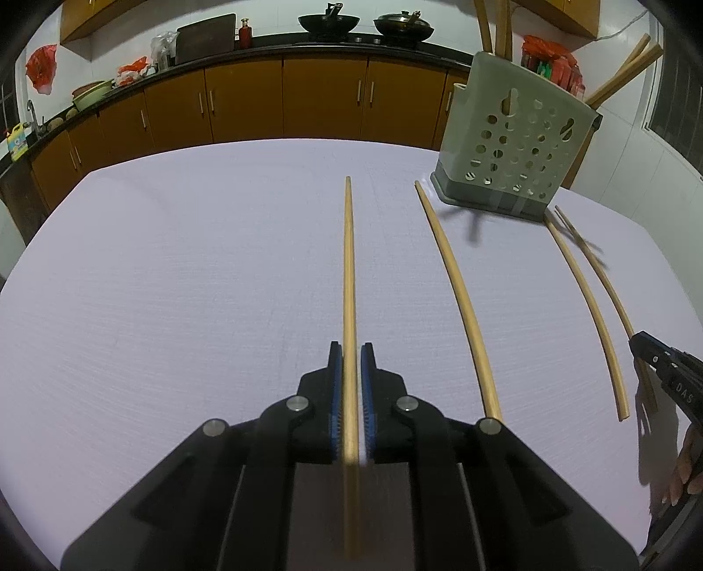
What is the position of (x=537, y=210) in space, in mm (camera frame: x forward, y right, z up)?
(231, 200, 82)

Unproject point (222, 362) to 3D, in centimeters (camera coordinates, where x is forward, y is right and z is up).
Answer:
(12.4, -6.6, -3.9)

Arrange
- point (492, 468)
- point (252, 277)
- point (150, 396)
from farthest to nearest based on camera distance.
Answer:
point (252, 277), point (150, 396), point (492, 468)

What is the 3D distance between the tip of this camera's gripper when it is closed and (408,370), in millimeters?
30

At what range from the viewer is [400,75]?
953 millimetres

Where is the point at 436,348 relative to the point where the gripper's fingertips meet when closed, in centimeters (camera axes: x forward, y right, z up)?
(0.9, 4.7, 0.1)

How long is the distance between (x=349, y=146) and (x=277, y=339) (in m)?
0.26

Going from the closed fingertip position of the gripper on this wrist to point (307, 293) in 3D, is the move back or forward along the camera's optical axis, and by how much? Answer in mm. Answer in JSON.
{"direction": "forward", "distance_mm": 26}

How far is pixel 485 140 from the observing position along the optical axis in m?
0.18

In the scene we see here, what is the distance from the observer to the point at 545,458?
0.10 metres

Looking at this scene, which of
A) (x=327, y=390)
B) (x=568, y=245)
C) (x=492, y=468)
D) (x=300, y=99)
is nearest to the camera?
(x=492, y=468)

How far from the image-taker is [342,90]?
1.01 meters

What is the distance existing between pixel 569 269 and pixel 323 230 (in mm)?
230

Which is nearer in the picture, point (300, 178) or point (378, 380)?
point (378, 380)

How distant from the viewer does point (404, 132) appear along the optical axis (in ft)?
3.91

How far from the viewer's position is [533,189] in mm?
212

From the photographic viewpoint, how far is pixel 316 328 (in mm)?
142

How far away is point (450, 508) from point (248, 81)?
1.41 meters

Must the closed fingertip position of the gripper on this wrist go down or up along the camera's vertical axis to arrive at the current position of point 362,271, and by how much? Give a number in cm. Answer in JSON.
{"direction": "up", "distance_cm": 4.5}

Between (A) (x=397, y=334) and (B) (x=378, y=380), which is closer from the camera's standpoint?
(B) (x=378, y=380)

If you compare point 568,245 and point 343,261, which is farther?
point 568,245

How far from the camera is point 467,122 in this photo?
17.2 centimetres

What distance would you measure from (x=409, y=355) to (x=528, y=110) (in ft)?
0.69

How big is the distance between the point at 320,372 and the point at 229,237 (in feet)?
0.44

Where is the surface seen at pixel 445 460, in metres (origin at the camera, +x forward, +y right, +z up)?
(0.053, 0.023, -0.042)

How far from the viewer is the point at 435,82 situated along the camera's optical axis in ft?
3.18

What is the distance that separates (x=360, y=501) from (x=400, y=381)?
0.182ft
